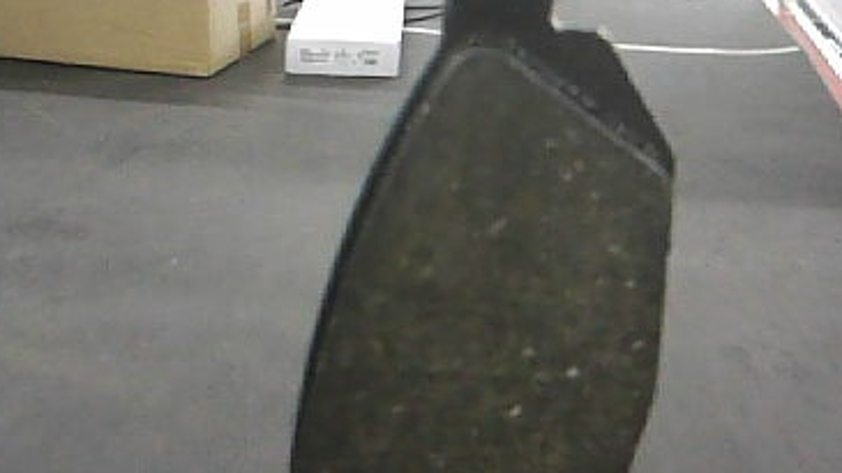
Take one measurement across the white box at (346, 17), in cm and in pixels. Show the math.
Actual size ≈ 14.4 cm
Edge pixels: (295, 15), (404, 21)
Size in the image = √((404 − 295)² + (21 − 15)²) = 109 px
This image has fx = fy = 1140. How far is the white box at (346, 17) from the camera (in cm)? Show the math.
Distance from the camera = focal length × actual size / size in the image = 1140 × 14.4 / 109 = 150.6 cm
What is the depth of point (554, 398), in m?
0.114
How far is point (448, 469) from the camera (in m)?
0.113
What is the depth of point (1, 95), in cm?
127.4
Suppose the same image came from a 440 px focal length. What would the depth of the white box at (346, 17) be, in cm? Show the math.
Distance from the camera = focal length × actual size / size in the image = 440 × 14.4 / 109 = 58.1 cm
